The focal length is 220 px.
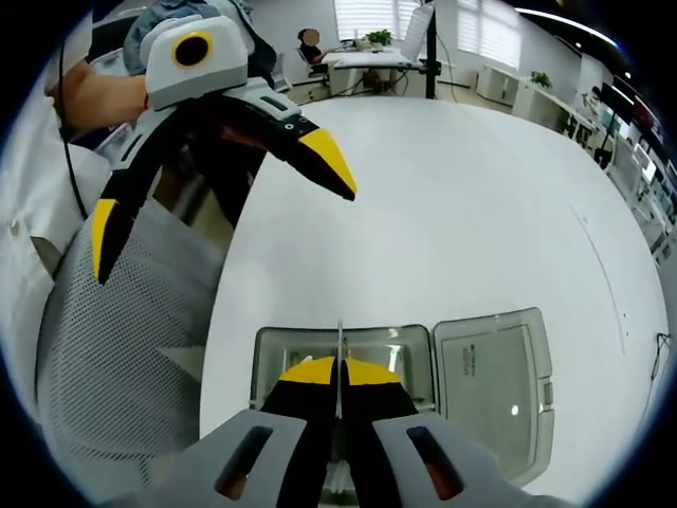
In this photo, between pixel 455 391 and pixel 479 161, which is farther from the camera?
pixel 479 161

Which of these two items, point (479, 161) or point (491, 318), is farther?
point (479, 161)

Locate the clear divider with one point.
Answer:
[340, 344]

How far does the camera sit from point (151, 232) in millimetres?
164

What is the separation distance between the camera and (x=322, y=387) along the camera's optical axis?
0.246ft

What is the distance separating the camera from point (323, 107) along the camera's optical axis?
472 millimetres

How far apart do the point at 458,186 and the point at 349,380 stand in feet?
0.931

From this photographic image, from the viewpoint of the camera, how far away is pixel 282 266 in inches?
8.74

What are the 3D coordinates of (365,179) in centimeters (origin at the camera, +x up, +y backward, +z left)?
(10.7, -28.4, -3.5)

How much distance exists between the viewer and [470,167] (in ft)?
0.950

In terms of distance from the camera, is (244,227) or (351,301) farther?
(244,227)

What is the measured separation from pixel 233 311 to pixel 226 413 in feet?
0.327

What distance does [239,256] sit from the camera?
0.235 metres

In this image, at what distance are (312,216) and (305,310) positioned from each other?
0.373ft

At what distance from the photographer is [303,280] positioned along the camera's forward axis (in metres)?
0.210

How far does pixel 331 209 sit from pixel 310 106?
42.0 cm

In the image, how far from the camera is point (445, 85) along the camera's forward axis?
9.808 ft

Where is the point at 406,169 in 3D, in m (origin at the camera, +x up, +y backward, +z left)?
(0.128, -0.291, -0.096)
